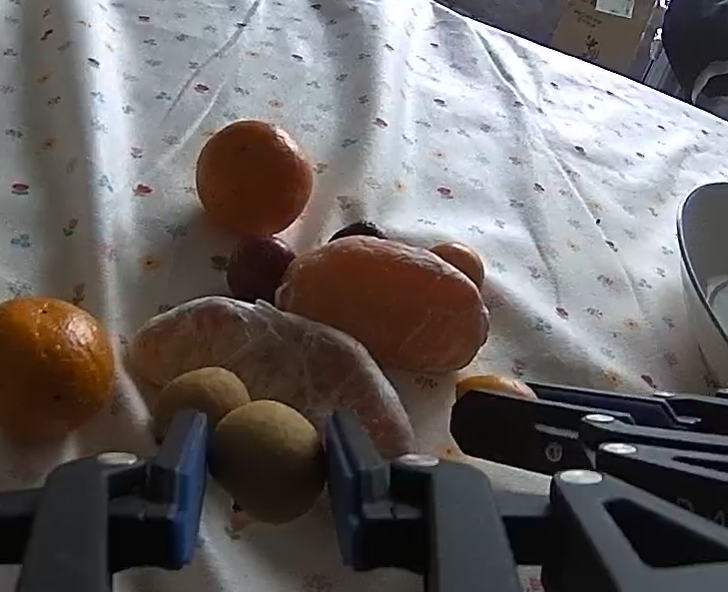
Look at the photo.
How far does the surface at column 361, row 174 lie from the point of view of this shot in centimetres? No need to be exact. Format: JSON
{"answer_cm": 32}
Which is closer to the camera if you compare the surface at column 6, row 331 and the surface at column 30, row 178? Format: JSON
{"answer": "surface at column 6, row 331"}
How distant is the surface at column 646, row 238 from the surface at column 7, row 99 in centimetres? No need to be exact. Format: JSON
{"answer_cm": 32}
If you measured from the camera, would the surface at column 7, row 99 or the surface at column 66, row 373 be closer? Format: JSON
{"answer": "surface at column 66, row 373"}
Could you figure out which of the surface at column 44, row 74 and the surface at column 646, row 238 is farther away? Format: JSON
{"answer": "surface at column 646, row 238"}
